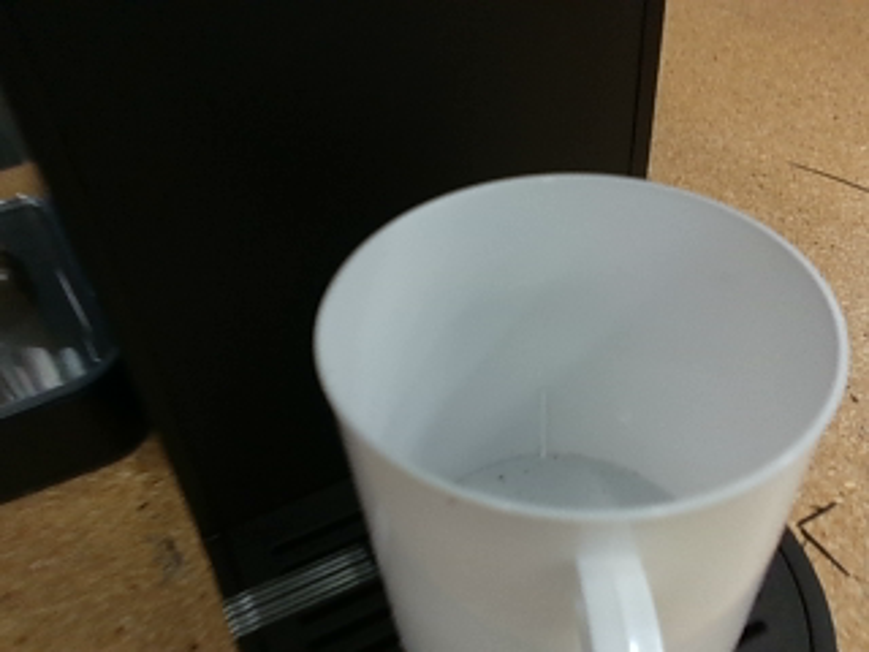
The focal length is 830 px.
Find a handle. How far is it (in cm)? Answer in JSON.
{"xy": [617, 615], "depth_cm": 9.0}
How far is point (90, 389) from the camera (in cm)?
23.3
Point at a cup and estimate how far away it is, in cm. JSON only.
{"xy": [585, 373], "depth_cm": 16.8}
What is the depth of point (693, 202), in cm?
13.7
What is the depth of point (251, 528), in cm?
19.2
